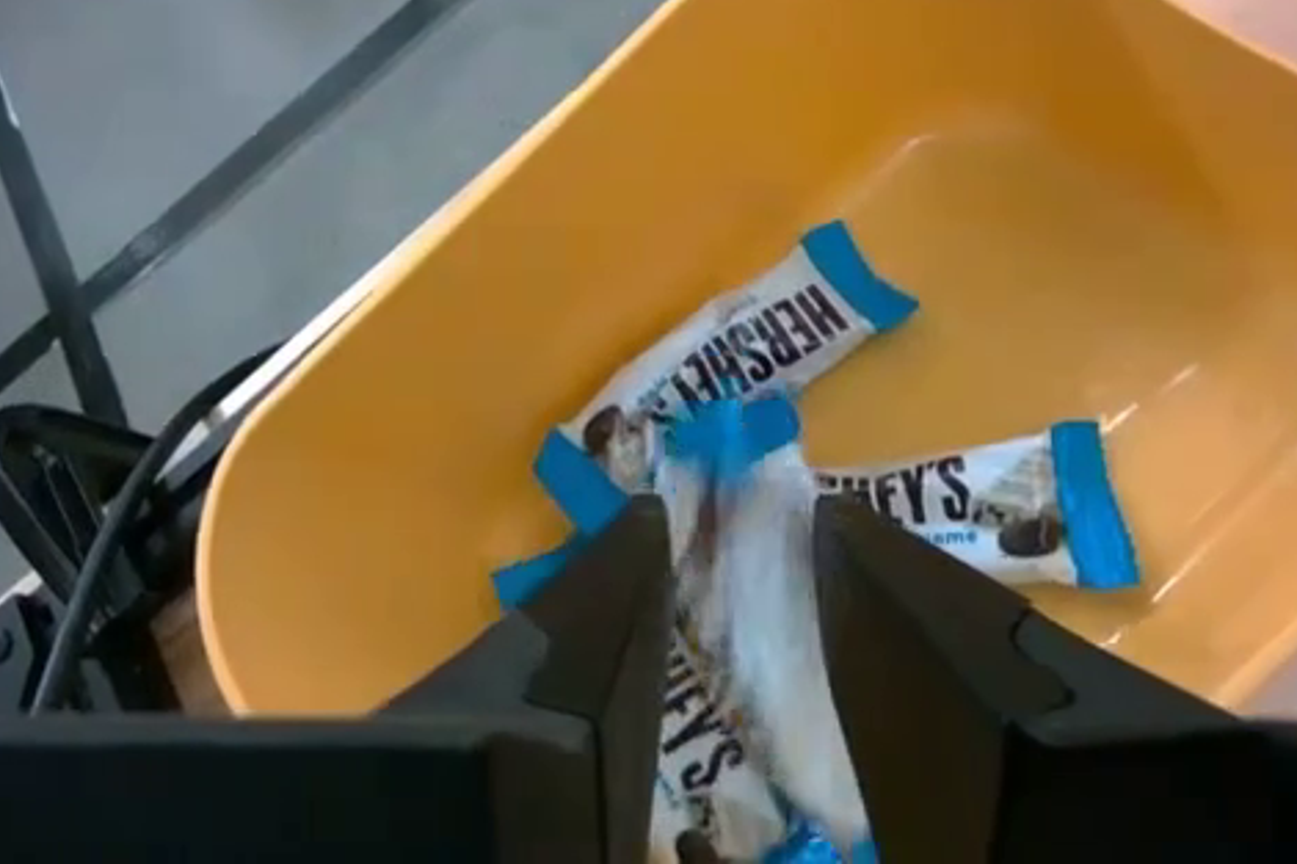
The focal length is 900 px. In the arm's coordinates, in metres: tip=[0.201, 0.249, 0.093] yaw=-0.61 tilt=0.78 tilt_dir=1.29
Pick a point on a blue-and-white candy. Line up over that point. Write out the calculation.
Blue-and-white candy: at (721, 616)
Going straight down, the gripper lands at: (842, 612)
Error right in the picture ~ -0.022 m
Error up in the picture ~ -0.002 m
Picture right, in the arm's axes = (cos(yaw), sin(yaw)) = (cos(-0.61), sin(-0.61)) = (0.820, -0.573)
Picture up, in the arm's axes = (-sin(yaw), cos(yaw)) = (0.573, 0.820)
Move = error right * picture right + error up * picture up = -0.022 * (0.820, -0.573) + (-0.002) * (0.573, 0.820) = (-0.019, 0.011) m
New position = tip + move = (0.201, 0.249) + (-0.019, 0.011) = (0.182, 0.260) m
Length of the move = sqrt((-0.019)**2 + 0.011**2) = 0.022 m
Lined up before moving (within 0.02 m)? 0.022 >= 0.02, so no
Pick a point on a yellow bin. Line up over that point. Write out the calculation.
Yellow bin: at (597, 230)
Going straight down, the gripper lands at: (842, 612)
Error right in the picture ~ -0.037 m
Error up in the picture ~ 0.070 m
Picture right, in the arm's axes = (cos(yaw), sin(yaw)) = (cos(-0.61), sin(-0.61)) = (0.820, -0.573)
Picture up, in the arm's axes = (-sin(yaw), cos(yaw)) = (0.573, 0.820)
Move = error right * picture right + error up * picture up = -0.037 * (0.820, -0.573) + 0.070 * (0.573, 0.820) = (0.010, 0.079) m
New position = tip + move = (0.201, 0.249) + (0.010, 0.079) = (0.211, 0.328) m
Length of the move = sqrt(0.010**2 + 0.079**2) = 0.080 m
Lined up before moving (within 0.02 m)? 0.080 >= 0.02, so no
